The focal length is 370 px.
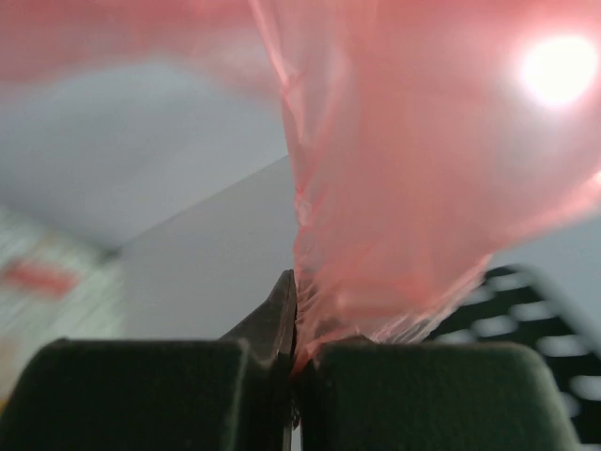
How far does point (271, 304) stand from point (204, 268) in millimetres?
724

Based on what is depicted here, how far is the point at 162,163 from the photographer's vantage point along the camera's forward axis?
2.413 feet

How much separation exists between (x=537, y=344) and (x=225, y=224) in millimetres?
631

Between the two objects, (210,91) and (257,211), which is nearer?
(210,91)

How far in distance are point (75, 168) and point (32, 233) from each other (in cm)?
13.9

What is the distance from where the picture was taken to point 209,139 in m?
0.727

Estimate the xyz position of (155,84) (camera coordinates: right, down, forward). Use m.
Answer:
(-0.238, -0.238, 0.599)

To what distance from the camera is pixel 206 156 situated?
75.9 cm

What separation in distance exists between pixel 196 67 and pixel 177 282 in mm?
444

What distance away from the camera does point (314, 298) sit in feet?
0.368

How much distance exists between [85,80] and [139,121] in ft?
0.343

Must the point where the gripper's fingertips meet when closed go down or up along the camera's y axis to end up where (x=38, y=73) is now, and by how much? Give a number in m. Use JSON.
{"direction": "up", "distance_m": 0.244}

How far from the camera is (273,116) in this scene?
73.6 centimetres

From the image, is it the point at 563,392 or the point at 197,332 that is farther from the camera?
the point at 197,332

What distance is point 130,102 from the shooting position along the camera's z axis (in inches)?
23.99

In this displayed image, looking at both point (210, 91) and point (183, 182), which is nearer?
point (210, 91)

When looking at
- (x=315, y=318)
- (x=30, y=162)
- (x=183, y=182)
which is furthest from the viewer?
(x=183, y=182)

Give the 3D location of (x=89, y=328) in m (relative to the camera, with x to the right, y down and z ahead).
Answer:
(-0.391, 0.183, 0.677)

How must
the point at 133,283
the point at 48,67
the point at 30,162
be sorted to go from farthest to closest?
the point at 133,283
the point at 30,162
the point at 48,67

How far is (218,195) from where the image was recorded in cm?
86.5

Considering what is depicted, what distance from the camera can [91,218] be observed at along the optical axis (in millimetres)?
791

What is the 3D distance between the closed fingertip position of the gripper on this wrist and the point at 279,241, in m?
0.611

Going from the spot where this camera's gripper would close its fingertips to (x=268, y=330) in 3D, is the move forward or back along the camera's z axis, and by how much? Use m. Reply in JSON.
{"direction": "back", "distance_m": 0.063}

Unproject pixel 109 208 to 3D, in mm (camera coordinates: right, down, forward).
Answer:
(-410, -46, 786)

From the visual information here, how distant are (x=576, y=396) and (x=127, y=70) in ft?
2.240

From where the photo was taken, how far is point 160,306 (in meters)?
0.796

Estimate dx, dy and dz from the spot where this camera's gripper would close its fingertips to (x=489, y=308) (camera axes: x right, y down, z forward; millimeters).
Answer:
(199, 64, 234)
